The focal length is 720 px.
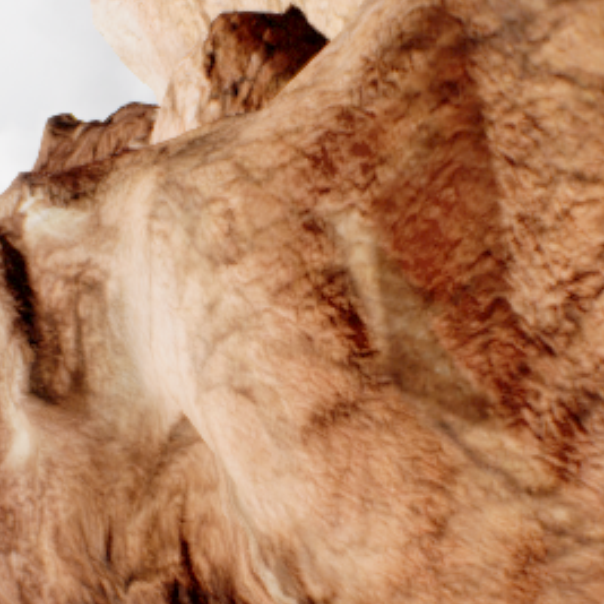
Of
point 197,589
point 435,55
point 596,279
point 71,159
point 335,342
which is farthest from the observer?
point 71,159

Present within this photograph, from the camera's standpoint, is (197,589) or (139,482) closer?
(197,589)

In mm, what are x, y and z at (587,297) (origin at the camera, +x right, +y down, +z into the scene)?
(2064, -9, 5491)

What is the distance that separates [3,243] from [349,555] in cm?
629

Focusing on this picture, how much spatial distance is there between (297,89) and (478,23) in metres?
1.73

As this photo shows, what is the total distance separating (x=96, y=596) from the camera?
9601mm

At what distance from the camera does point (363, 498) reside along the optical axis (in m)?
6.09

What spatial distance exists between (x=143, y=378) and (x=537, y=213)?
16.0 ft

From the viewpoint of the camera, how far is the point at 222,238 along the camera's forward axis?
6508 millimetres

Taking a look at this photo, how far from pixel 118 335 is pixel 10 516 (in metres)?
4.02

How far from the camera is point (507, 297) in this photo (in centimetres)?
578

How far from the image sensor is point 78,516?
9.24 metres

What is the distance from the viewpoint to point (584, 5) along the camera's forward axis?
5.95m

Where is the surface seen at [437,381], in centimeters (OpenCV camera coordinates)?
(102, 63, 562)

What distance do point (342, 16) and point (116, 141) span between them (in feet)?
96.4

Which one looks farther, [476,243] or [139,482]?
[139,482]

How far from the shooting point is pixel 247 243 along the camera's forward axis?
251 inches

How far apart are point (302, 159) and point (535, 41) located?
6.82 feet

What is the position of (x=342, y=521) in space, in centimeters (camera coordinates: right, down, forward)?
(34, 194, 627)

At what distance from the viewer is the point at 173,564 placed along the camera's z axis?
8.20 metres

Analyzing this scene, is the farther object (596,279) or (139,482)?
(139,482)

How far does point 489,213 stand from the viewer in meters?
6.14

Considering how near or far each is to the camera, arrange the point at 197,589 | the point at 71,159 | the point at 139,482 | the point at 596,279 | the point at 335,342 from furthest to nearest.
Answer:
the point at 71,159
the point at 139,482
the point at 197,589
the point at 335,342
the point at 596,279
